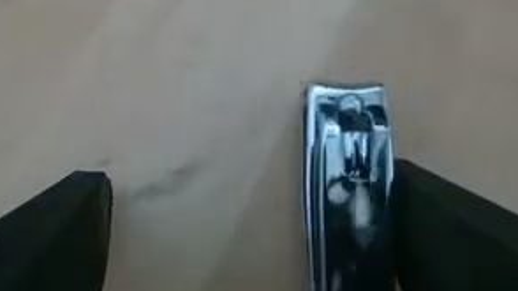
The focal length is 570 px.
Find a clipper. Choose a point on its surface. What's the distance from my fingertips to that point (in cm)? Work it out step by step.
Where the fingertips would meet: pixel (244, 182), depth: about 11.0 cm
Clipper: pixel (346, 221), depth: about 9.9 cm
Ahead = object depth - fingertip depth = 9.9 - 11.0 = -1.1 cm
Right of the fingertips: about 1.7 cm
Down from the fingertips: about 0.5 cm
Total distance = sqrt(ahead^2 + right^2 + down^2) = sqrt((-1.1)^2 + 1.7^2 + 0.5^2) = 2.1 cm
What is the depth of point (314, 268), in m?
0.099
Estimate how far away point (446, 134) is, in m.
0.109
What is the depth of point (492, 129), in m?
0.109
